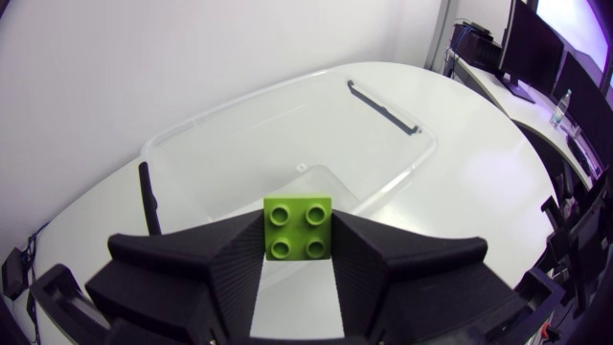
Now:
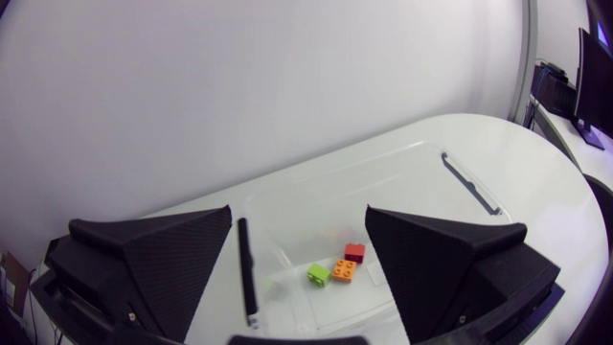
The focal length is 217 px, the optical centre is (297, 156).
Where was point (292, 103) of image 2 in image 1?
[196, 55]
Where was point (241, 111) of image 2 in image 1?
[146, 70]
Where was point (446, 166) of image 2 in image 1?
[354, 93]
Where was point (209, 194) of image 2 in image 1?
[125, 165]
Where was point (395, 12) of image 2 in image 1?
out of view
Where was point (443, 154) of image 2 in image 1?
[350, 82]
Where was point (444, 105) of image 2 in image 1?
[357, 54]
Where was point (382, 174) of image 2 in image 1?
[286, 105]
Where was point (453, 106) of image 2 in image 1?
[366, 56]
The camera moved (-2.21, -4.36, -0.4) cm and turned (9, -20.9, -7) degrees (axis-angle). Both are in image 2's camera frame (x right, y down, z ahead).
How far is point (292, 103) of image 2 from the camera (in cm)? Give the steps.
Match in image 1: (196, 55)
Lens distortion: too large to triangulate
Depth by eye: about 48.3 cm
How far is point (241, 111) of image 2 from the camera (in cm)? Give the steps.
Match in image 1: (146, 70)
Lens distortion: too large to triangulate
Depth by eye: about 45.3 cm
